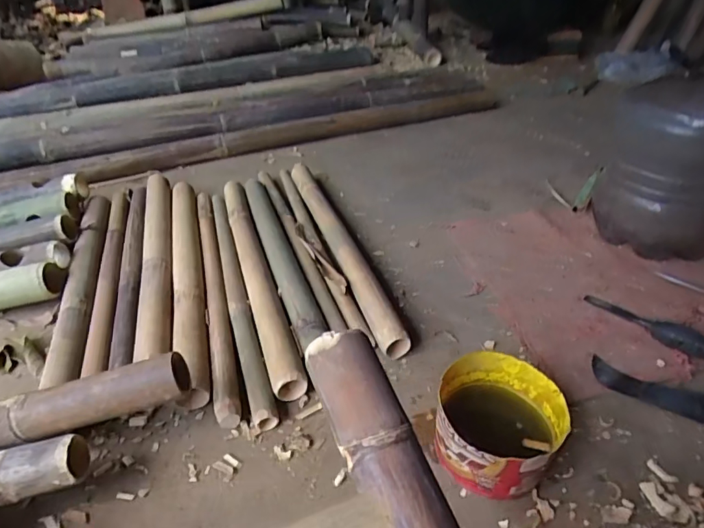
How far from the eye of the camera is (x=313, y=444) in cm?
64.4

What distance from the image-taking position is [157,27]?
2.245 m

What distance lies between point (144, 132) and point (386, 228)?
0.814m

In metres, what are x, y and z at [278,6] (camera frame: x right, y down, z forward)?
(-0.321, -1.120, 2.086)

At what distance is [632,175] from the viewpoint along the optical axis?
80.9 cm

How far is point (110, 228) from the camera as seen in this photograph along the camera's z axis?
1.004m

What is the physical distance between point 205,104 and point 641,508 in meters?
1.381

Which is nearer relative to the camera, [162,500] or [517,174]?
[162,500]

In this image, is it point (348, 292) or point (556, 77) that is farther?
point (556, 77)

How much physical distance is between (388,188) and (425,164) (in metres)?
0.135

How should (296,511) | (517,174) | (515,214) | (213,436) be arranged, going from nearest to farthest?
(296,511)
(213,436)
(515,214)
(517,174)

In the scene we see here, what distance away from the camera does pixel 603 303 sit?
80.4 centimetres

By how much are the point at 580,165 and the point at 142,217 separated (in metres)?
1.013

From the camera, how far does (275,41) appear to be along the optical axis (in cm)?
211.7

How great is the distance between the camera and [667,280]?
0.832 metres

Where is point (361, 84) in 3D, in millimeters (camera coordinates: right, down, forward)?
(28, -538, 1433)

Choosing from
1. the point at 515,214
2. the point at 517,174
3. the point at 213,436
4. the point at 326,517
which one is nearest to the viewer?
the point at 326,517

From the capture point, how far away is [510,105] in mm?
1394

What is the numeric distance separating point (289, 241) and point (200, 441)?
0.421 meters

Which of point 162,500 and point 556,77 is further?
point 556,77

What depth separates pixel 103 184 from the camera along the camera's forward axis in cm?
121.3

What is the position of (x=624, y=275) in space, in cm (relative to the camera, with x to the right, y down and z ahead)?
(48.5, 2.0, 85.3)

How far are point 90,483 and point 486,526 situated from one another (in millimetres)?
493
